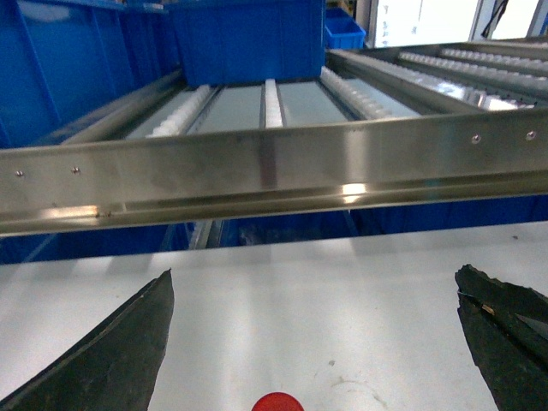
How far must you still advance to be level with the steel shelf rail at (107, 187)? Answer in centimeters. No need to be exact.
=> 24 centimeters
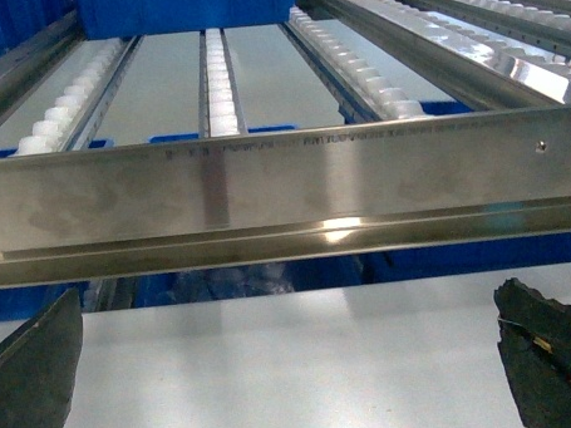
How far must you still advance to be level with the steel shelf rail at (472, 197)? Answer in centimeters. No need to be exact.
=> 21 centimeters
